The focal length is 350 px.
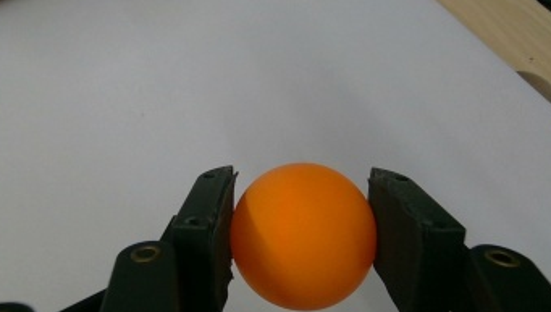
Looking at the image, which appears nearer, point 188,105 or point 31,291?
point 31,291

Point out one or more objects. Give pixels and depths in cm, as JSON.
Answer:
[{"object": "orange ball", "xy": [301, 236], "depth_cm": 8.4}]

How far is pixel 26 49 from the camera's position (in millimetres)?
261

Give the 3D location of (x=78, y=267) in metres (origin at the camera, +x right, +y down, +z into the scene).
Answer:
(-0.117, 0.066, 0.202)

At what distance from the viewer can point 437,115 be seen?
0.813ft

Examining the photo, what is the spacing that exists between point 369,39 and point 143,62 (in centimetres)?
17.1

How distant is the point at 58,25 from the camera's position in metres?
0.27

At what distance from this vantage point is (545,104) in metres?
0.26

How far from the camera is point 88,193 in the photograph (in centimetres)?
21.9

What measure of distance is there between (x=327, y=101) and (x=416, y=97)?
0.209ft

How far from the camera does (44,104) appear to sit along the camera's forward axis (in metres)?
0.24

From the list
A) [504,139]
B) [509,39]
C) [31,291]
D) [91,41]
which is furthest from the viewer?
[509,39]

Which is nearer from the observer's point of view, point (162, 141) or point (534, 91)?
point (162, 141)

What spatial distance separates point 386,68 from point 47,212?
25.1cm

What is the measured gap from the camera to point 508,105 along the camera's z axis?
25.4 centimetres

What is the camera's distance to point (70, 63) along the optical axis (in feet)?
0.84

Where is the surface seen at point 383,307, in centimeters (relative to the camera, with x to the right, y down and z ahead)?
(6.1, 8.6, 19.6)

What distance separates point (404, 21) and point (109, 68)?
0.748 ft
